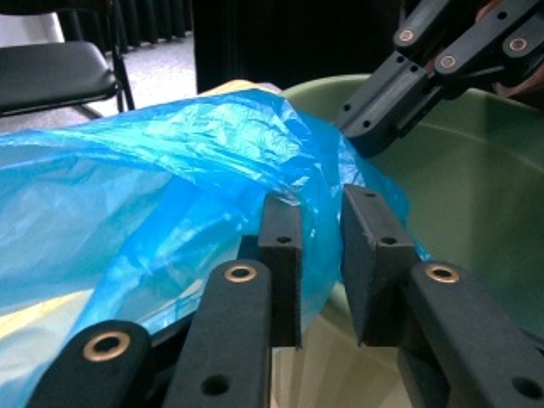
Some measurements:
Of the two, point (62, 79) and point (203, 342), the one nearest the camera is point (203, 342).
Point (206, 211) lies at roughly 0.10 m from the camera.
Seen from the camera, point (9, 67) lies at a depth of 1.05 m.
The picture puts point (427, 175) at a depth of 0.27 m.
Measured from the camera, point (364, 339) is 0.08 m away.
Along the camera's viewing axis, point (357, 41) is 1.27 m out.
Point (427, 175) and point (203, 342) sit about 0.25 m from each other.
